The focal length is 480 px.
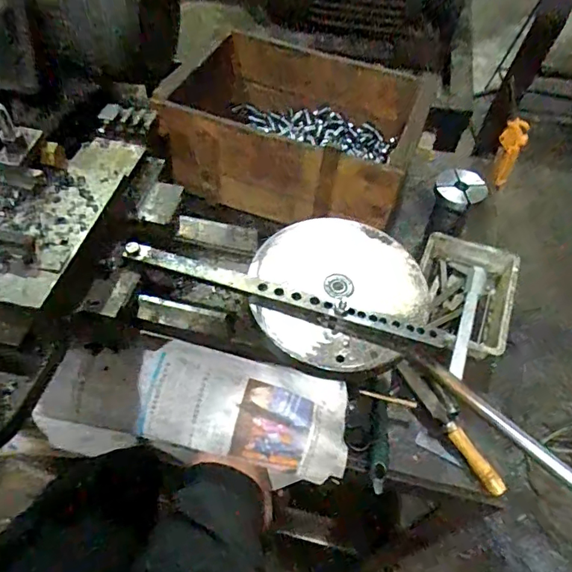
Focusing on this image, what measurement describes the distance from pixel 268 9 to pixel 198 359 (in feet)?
1.666

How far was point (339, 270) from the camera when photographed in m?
0.518

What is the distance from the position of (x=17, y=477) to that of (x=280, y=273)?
1.077 meters

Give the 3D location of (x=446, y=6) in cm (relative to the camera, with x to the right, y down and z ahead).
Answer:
(25.5, -44.3, 76.7)

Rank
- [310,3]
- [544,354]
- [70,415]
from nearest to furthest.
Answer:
[70,415]
[310,3]
[544,354]

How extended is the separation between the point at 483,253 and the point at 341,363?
342 millimetres

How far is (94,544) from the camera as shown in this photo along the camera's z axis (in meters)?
0.527

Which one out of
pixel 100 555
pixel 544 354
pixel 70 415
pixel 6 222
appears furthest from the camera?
pixel 544 354

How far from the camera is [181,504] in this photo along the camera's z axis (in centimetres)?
56.2

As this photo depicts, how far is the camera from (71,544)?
0.526 m

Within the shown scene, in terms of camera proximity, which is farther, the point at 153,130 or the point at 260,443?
the point at 153,130

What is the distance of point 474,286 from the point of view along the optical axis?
659mm

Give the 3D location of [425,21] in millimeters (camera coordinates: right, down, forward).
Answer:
(227, -431, 788)

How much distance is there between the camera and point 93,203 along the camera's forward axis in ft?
1.565

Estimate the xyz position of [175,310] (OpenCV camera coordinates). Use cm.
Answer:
(-11.4, 2.5, 49.9)

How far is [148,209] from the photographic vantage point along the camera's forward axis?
1.791ft

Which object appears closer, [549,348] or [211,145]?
[211,145]

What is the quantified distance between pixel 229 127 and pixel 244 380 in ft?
1.054

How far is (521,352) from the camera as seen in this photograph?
148.4 centimetres

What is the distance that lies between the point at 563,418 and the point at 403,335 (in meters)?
1.082

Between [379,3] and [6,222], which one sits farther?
[379,3]

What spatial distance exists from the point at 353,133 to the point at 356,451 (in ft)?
1.680

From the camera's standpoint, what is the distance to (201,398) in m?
0.553
